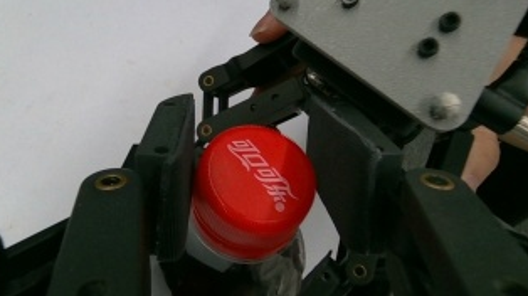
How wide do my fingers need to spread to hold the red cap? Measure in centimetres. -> 3.0cm
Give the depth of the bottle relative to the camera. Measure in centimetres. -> 11.7cm
